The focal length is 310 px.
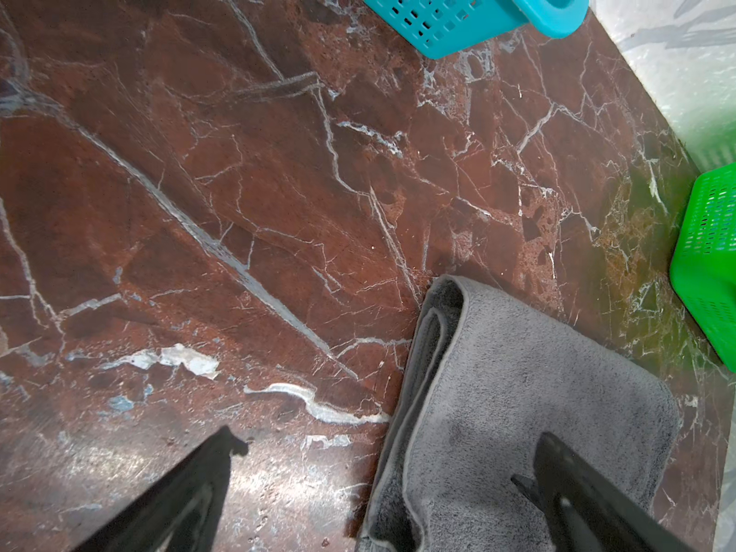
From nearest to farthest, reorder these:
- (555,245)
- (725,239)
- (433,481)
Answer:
(433,481) < (555,245) < (725,239)

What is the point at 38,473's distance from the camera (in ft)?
0.529

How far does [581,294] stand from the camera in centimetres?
34.8

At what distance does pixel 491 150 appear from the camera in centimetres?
28.6

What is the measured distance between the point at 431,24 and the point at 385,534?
13.36 inches

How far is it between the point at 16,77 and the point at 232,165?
9.7 centimetres

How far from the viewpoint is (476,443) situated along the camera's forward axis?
0.817 ft

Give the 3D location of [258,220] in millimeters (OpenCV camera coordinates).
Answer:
(-70, -33, 202)

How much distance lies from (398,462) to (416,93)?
0.268 metres

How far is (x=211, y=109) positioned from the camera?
19.0 cm

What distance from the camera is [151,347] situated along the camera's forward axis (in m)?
0.180

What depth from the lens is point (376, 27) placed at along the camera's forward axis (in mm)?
234

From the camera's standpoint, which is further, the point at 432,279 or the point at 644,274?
the point at 644,274

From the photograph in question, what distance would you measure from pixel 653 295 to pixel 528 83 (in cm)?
33.6

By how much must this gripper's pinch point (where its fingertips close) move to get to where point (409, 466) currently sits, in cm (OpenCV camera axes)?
(2.6, 7.7, 12.7)

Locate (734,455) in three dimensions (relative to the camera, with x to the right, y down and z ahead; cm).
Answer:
(70.0, 32.0, 56.0)

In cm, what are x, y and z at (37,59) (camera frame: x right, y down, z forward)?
(-16.1, -9.9, 15.9)

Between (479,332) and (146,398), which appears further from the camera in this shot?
(479,332)

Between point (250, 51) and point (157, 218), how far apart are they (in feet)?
0.370

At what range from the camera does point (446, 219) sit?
0.870 feet

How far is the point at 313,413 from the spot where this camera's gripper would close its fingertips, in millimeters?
136

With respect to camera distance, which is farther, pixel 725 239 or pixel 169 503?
pixel 725 239

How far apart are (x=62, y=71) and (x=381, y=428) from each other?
0.275m

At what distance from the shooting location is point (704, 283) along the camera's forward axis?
39.1cm

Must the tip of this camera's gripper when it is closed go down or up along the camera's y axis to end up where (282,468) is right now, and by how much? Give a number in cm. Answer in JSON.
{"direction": "down", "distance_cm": 6.9}

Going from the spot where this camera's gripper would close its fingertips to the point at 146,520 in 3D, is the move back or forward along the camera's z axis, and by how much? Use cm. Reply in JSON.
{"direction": "back", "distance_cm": 2.8}

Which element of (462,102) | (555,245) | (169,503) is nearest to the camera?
(169,503)
